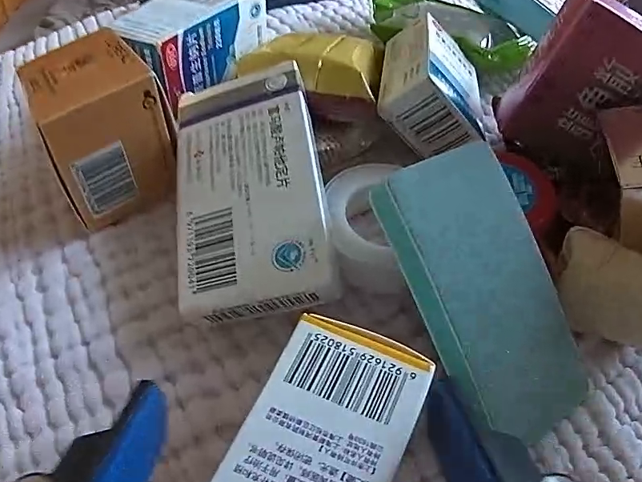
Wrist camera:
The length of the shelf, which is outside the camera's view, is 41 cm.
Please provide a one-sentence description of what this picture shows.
Several cartons, a roll of translucent tape and other small items lie on a pale quilted fabric, with the blue-tipped fingers of a gripper visible at the bottom.
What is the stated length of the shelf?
41 cm
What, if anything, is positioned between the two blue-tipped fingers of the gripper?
A white box with a yellow edge
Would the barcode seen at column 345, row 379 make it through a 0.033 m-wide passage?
yep
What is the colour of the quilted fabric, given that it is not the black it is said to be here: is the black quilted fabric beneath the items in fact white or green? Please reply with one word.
White
